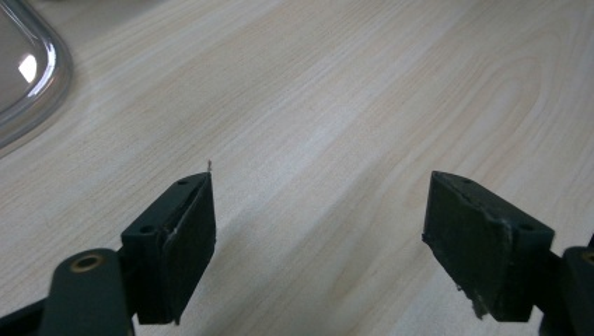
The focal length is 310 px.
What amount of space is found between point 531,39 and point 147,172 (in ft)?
0.730

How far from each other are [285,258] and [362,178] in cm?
4.8

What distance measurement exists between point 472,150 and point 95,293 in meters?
0.153

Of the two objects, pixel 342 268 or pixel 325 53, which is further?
pixel 325 53

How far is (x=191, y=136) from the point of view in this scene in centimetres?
13.6

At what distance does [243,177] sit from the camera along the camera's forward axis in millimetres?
130

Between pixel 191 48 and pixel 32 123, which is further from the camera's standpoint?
pixel 191 48

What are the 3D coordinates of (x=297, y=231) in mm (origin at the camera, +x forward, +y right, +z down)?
(123, 0, 26)

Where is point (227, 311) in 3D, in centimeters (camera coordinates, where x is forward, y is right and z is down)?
(10.9, -2.5, 5.2)

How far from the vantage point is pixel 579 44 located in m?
0.180

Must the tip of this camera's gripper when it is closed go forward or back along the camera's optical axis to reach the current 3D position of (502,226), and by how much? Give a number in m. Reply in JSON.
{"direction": "back", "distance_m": 0.054}

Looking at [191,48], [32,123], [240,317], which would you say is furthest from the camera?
[191,48]

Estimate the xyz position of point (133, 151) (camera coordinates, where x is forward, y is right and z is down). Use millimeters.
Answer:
(131, -71, -7)

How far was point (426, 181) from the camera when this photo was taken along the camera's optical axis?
0.136 metres

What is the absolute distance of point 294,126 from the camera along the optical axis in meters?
0.142

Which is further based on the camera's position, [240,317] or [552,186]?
[552,186]

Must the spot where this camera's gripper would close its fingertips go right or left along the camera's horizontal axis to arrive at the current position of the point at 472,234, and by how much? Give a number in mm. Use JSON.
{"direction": "right", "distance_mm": 31}

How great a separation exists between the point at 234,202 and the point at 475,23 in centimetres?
17.6

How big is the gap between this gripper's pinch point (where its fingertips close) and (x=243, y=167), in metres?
0.039

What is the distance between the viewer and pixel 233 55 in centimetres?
15.7

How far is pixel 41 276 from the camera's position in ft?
0.358

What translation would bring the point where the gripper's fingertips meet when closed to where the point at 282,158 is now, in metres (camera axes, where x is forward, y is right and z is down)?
(0.022, -0.016, -0.012)

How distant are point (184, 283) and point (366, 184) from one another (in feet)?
0.282

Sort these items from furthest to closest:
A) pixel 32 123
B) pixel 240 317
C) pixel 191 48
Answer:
pixel 191 48 → pixel 32 123 → pixel 240 317

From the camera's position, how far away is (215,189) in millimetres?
127

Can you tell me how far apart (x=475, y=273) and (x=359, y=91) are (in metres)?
0.104

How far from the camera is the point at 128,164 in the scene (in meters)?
0.129
